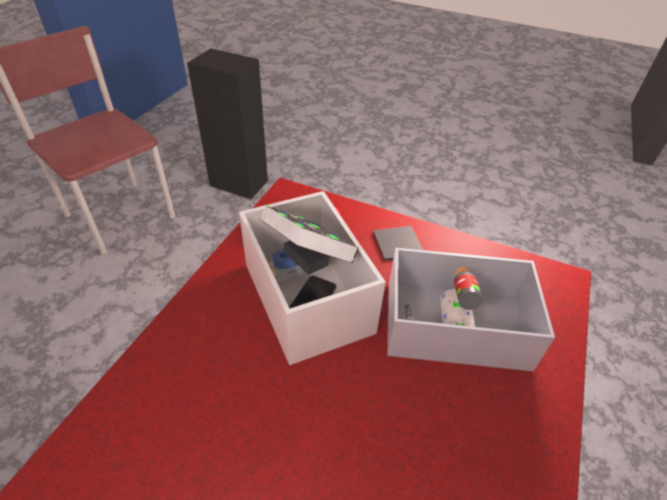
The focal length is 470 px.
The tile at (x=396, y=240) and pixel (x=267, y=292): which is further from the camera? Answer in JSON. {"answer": "tile at (x=396, y=240)"}
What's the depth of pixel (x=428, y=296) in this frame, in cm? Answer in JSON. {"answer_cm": 109.4}
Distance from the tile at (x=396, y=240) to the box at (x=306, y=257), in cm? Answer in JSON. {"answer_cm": 31.1}
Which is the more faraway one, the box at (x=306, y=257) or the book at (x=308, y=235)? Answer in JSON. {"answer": "box"}
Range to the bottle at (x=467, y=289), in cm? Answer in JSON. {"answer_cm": 95.0}
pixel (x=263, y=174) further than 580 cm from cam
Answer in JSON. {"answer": false}
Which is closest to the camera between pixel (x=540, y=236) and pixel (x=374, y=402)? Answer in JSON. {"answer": "pixel (x=374, y=402)"}
